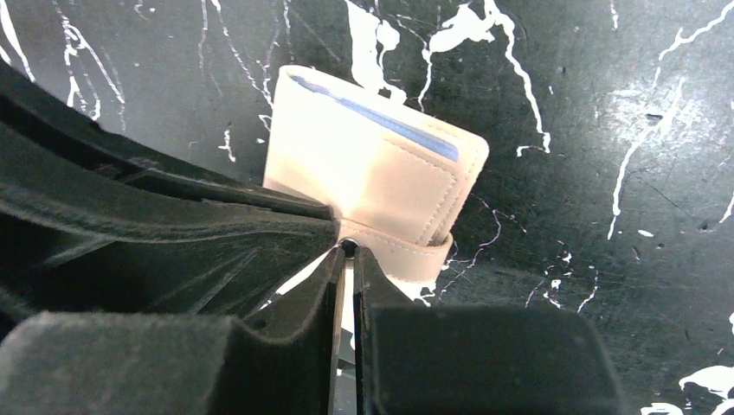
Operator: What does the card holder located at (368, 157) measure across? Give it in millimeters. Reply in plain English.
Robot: The breadth of the card holder located at (368, 157) is about 50 mm.
